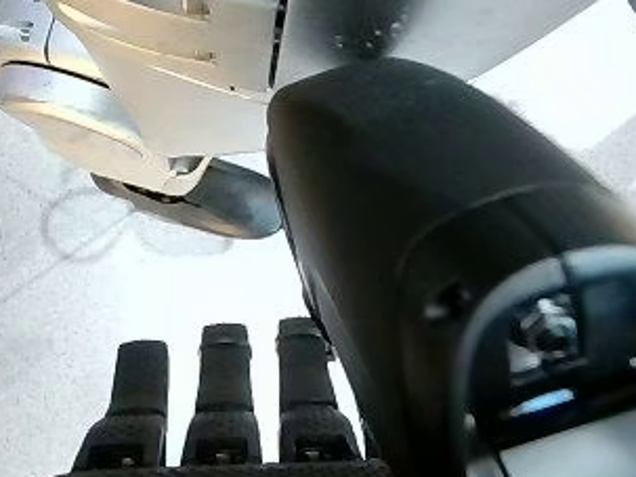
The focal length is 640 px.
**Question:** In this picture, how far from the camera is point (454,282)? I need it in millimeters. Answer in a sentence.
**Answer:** From where the picture was taken, point (454,282) is about 50 mm away.

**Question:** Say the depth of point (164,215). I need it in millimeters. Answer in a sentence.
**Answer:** The depth of point (164,215) is 698 mm.

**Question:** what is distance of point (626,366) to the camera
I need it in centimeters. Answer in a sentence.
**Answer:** The estimated depth of point (626,366) from the camera is 5.4 cm.

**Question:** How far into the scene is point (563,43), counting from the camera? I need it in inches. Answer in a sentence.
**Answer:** Point (563,43) sits 32.2 in from the camera.

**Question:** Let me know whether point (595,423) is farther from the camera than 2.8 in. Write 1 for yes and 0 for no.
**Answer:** 0

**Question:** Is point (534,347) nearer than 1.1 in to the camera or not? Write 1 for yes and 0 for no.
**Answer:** 0

